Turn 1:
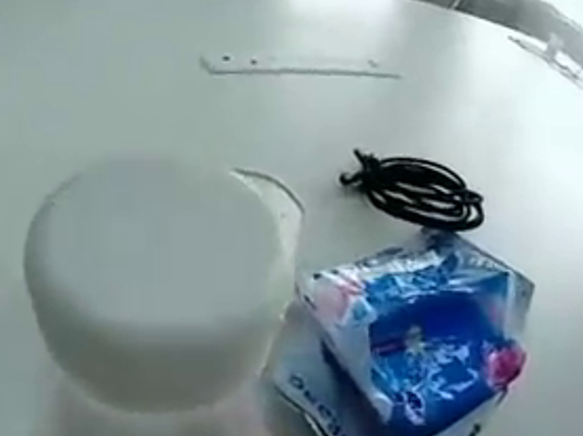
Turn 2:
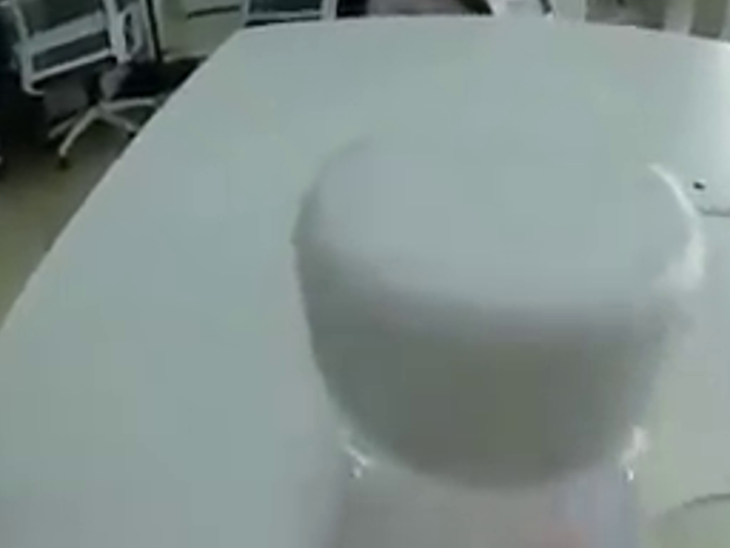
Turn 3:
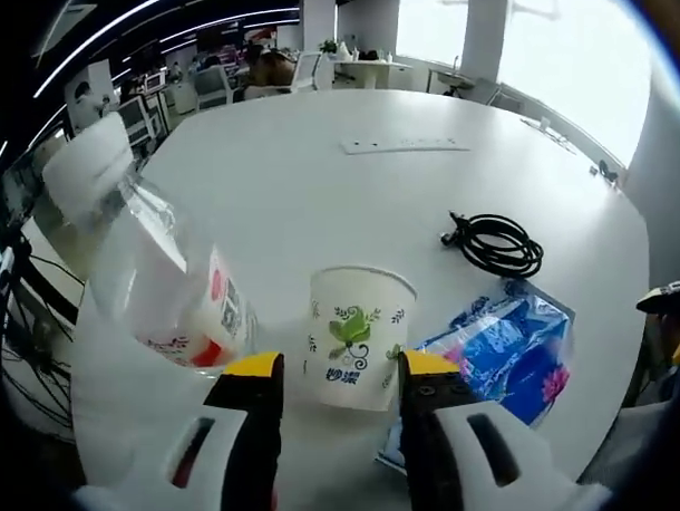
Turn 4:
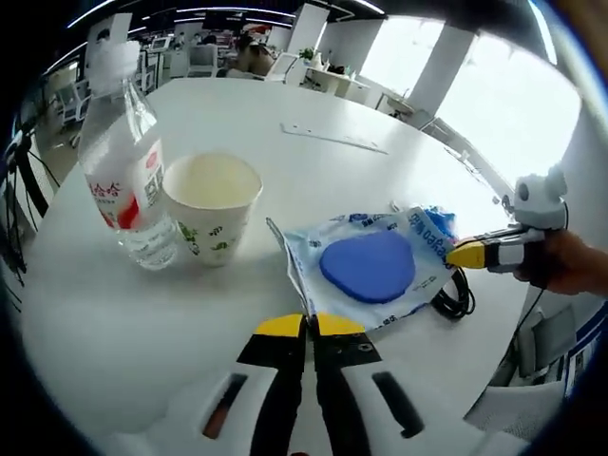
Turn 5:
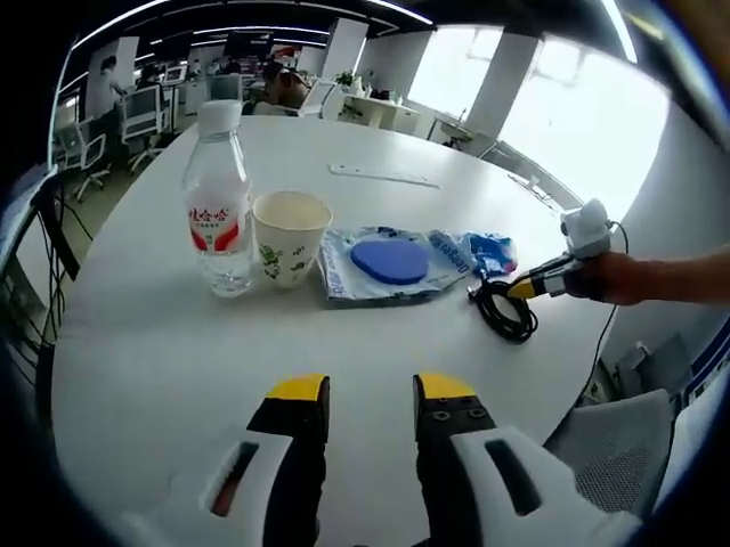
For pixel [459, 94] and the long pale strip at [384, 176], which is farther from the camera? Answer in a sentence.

As for pixel [459, 94] and the long pale strip at [384, 176], the farther away is pixel [459, 94].

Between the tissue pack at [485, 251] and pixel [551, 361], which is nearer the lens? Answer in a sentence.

Of pixel [551, 361] and the tissue pack at [485, 251], the lower depth value goes to pixel [551, 361].

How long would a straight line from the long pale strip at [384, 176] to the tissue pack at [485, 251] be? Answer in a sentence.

Measured point to point, the long pale strip at [384, 176] and the tissue pack at [485, 251] are 288 mm apart.

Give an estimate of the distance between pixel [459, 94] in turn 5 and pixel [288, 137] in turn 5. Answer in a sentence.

Pixel [459, 94] in turn 5 and pixel [288, 137] in turn 5 are 3644 mm apart.

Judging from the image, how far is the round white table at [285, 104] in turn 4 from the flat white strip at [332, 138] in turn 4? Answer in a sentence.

The round white table at [285, 104] in turn 4 and the flat white strip at [332, 138] in turn 4 are 221 mm apart.

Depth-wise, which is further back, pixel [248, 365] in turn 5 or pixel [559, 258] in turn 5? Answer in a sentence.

Out of pixel [248, 365] in turn 5 and pixel [559, 258] in turn 5, the one further from the camera is pixel [559, 258] in turn 5.

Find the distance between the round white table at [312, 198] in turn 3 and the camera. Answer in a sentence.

The distance between the lens and the round white table at [312, 198] in turn 3 is 285 mm.

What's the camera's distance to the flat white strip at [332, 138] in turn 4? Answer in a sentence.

Along the camera's viewing axis, the flat white strip at [332, 138] in turn 4 is 434 mm out.

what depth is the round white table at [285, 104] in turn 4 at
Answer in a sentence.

The round white table at [285, 104] in turn 4 has a depth from the camera of 521 mm.

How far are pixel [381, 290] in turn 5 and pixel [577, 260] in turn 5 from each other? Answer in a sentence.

Pixel [381, 290] in turn 5 and pixel [577, 260] in turn 5 sit about 273 mm from each other.

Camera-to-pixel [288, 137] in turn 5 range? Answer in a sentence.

Pixel [288, 137] in turn 5 appears at a camera distance of 586 mm.

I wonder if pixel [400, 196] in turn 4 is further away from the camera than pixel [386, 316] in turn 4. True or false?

true

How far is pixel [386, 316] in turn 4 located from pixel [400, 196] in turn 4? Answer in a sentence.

The direct distance between pixel [386, 316] in turn 4 and pixel [400, 196] in turn 4 works out to 263 mm.

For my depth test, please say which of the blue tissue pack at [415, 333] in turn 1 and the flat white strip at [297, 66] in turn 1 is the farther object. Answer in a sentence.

Looking at the blue tissue pack at [415, 333] in turn 1 and the flat white strip at [297, 66] in turn 1, the one further back is the flat white strip.

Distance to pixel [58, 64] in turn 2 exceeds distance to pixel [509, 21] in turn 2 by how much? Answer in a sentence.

Seen from the camera, pixel [58, 64] in turn 2 lies further off than pixel [509, 21] in turn 2 by about 1456 mm.

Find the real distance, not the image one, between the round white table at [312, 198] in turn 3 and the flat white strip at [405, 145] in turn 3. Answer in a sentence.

The segment joining the round white table at [312, 198] in turn 3 and the flat white strip at [405, 145] in turn 3 has a length of 237 mm.

